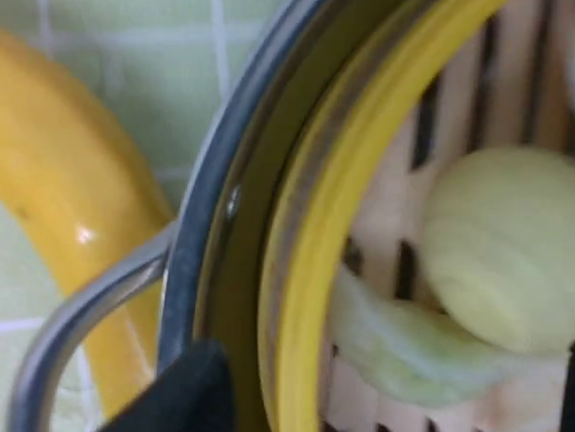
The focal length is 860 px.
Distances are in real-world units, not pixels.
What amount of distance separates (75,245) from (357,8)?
0.280 ft

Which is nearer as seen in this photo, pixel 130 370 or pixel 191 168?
pixel 130 370

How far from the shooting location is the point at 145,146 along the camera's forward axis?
238 millimetres

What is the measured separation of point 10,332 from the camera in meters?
0.24

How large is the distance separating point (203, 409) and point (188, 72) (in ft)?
0.49

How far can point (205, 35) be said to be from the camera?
9.25 inches

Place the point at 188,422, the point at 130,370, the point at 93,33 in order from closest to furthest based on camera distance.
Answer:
1. the point at 188,422
2. the point at 130,370
3. the point at 93,33

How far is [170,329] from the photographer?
0.559 feet

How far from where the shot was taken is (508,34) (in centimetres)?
19.7

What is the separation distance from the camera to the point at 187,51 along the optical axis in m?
0.23

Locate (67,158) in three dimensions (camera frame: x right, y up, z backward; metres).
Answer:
(-0.049, 0.013, -0.202)

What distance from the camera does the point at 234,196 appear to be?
0.17m

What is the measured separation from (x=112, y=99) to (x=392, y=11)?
9.6 centimetres

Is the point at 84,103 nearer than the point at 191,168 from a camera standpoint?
Yes

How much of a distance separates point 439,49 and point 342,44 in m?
0.03

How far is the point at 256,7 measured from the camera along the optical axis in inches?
9.29

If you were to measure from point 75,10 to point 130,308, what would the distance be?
8.8 centimetres

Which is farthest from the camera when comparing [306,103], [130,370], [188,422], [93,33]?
[93,33]

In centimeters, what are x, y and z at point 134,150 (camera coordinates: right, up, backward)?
(-3.6, 1.6, -21.1)

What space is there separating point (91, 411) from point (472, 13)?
0.517ft

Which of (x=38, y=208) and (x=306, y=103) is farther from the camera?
(x=38, y=208)

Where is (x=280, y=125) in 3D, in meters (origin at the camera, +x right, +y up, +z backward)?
(-0.001, 0.018, -0.167)

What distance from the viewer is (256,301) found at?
170 mm
